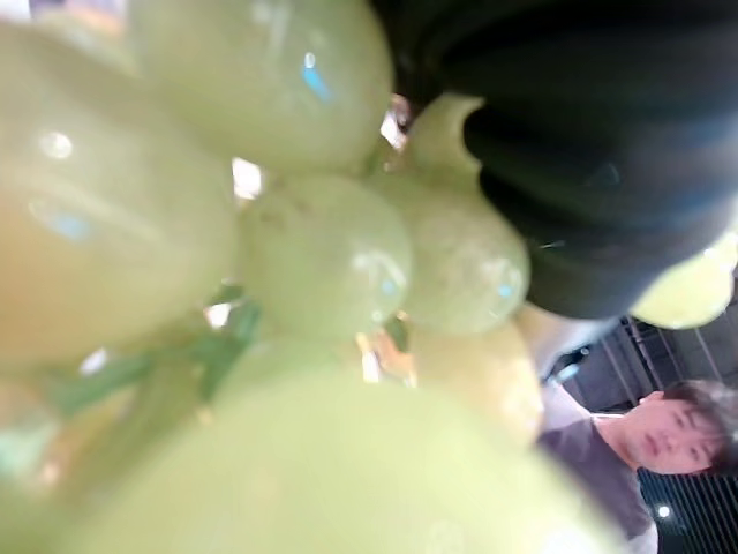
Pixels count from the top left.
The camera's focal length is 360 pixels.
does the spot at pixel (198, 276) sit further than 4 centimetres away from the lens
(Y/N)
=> Y
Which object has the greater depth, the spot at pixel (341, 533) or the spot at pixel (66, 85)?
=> Probably the spot at pixel (341, 533).
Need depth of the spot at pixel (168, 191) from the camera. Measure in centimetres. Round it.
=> I'd estimate 8 centimetres.
